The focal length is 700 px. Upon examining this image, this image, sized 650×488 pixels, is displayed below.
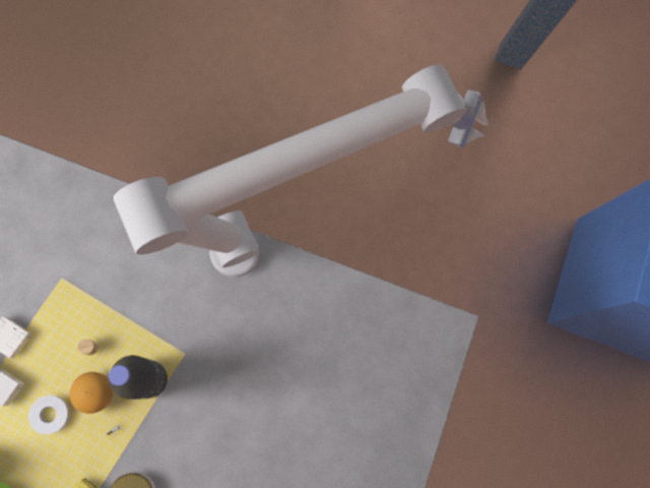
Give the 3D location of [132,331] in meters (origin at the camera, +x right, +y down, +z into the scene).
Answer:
(-0.387, 0.177, 1.401)

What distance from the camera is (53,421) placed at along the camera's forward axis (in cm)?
133.4

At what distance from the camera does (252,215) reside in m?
2.183

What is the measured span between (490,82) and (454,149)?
27.7 centimetres

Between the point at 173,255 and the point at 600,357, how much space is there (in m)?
1.436

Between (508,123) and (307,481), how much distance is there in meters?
1.445

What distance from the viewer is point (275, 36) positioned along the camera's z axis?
7.604ft

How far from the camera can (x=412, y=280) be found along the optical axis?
2.187m

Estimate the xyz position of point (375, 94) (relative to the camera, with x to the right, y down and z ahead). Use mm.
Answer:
(166, -496, 2307)

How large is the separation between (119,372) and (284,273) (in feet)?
1.498

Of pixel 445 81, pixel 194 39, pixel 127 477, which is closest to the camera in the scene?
pixel 445 81

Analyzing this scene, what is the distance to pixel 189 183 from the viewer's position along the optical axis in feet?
3.176

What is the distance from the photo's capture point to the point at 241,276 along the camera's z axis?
1.439m

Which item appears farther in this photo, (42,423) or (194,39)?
(194,39)

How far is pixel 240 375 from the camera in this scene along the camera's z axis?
140.5 centimetres

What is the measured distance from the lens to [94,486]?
133.3 centimetres

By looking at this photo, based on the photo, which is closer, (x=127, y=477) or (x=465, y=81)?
(x=127, y=477)

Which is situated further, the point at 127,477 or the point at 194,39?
the point at 194,39

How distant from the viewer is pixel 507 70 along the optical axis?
7.776ft

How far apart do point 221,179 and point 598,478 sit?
169.4 centimetres

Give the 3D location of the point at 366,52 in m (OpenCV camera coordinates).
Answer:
(0.138, -0.641, 2.336)

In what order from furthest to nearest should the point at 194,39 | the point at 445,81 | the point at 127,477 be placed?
the point at 194,39
the point at 127,477
the point at 445,81

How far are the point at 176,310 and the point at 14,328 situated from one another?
0.308 m
